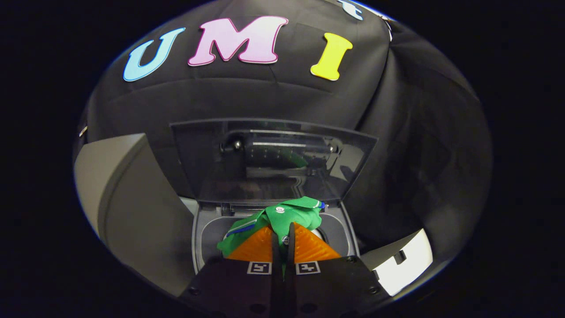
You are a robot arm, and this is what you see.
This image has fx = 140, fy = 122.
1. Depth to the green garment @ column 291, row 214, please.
Approximately 5.8 in
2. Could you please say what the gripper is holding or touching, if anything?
The gripper appears to be touching a bunched-up piece of green fabric.
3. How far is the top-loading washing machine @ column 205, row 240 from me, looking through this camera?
Approximately 9.0 in
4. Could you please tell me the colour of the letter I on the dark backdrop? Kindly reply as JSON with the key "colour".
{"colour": "yellow"}
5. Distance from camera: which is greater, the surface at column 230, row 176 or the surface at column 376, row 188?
The surface at column 376, row 188
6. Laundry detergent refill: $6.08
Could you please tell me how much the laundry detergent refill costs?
$6.08
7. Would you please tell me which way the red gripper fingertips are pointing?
They're orange, not red, and point up.
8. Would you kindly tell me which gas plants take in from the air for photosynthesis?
Carbon dioxide
